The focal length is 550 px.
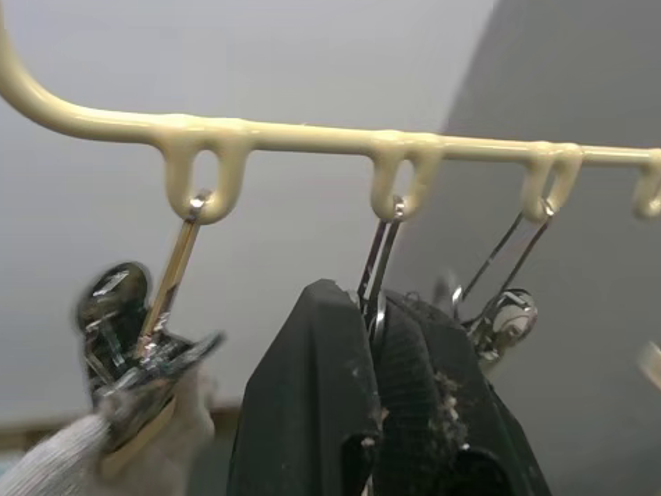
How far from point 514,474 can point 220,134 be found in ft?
0.223

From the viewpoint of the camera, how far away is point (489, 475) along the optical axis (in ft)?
0.202

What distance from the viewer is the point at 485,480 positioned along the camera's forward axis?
0.062 meters

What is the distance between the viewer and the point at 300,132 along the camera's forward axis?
0.101 metres

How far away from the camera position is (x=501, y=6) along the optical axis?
0.832 meters

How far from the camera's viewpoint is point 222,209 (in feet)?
0.346

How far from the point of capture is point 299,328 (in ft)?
0.264

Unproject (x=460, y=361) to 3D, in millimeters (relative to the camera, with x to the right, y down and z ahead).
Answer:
(18, 15, 74)

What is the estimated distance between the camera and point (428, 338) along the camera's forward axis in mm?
78

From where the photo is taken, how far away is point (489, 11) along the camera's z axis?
906 millimetres

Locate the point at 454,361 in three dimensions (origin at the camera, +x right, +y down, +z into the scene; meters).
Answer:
(0.017, 0.015, 0.074)

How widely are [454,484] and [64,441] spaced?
84mm

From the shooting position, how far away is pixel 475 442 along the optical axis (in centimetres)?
6.3

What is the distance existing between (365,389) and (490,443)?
16 mm

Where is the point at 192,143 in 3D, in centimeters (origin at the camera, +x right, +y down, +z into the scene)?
(-2.4, -1.8, 9.4)
